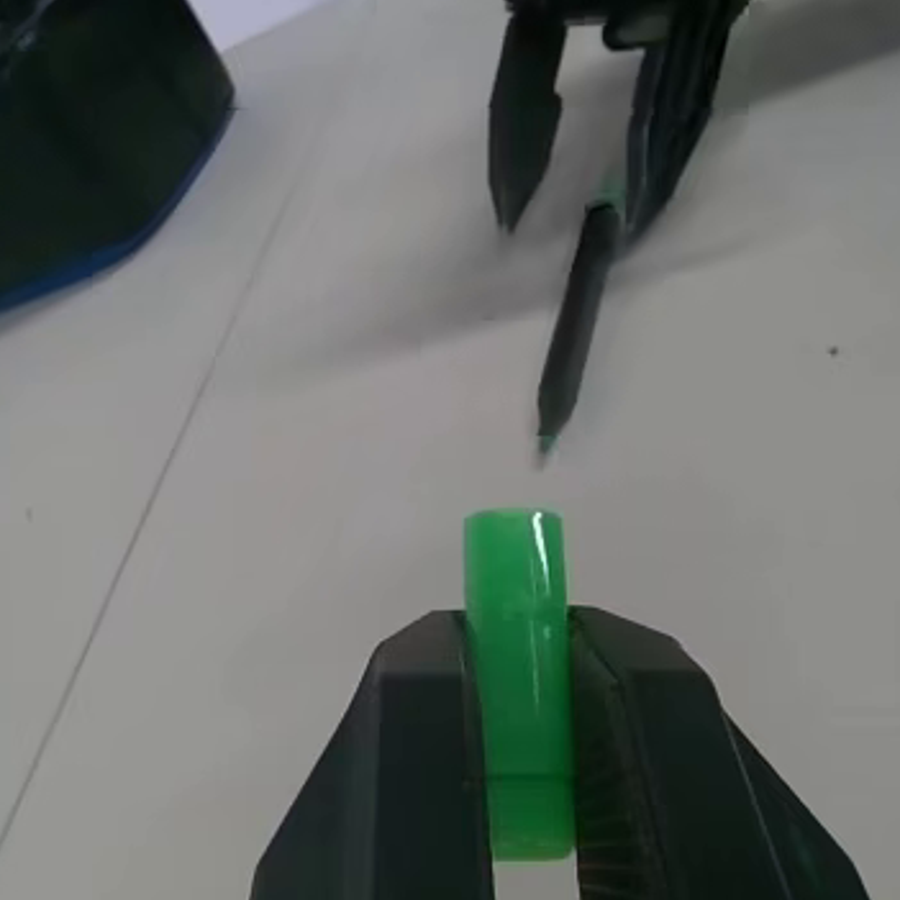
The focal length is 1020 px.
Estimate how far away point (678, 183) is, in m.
0.312
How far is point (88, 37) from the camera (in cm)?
49.8
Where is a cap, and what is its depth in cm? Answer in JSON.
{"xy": [519, 685], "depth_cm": 8.9}
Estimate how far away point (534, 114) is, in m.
0.320
